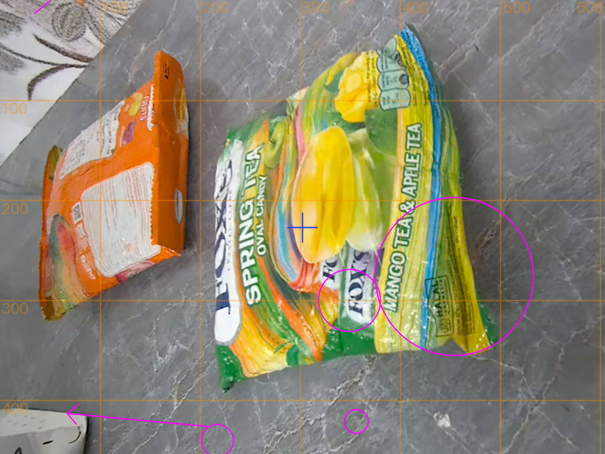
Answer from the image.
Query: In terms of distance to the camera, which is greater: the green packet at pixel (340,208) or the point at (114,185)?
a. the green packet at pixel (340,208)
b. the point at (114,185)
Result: b
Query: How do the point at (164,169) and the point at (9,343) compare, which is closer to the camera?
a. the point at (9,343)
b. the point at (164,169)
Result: b
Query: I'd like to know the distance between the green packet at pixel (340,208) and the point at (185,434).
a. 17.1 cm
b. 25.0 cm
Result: a
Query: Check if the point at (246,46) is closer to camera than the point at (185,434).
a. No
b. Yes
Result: a
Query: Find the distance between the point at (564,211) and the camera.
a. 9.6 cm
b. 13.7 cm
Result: b
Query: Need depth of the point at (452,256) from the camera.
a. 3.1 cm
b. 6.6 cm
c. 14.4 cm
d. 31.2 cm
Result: c
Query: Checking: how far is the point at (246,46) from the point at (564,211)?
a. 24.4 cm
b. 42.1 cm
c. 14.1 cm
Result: a
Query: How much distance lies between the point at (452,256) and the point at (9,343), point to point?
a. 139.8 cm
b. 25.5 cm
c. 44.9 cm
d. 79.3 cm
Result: c
